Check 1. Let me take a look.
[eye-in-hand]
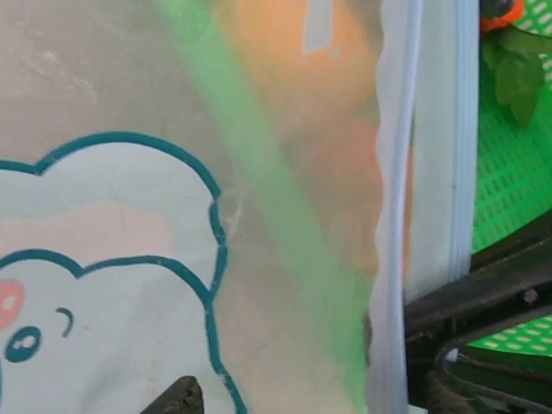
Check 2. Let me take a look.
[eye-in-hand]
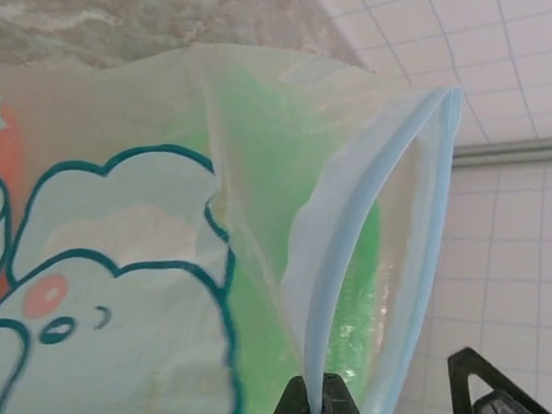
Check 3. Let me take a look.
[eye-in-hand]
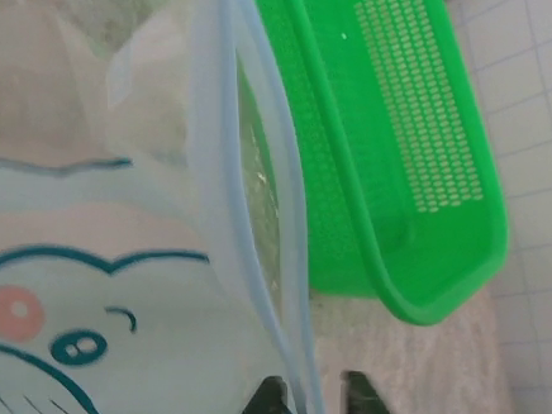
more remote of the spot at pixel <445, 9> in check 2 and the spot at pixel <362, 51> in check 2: the spot at pixel <362, 51> in check 2
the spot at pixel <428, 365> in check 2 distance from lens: 81 centimetres
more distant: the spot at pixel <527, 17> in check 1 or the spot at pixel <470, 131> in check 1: the spot at pixel <527, 17> in check 1
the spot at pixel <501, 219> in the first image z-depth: 29 centimetres
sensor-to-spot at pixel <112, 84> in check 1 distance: 25 centimetres
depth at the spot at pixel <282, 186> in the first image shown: 25 centimetres
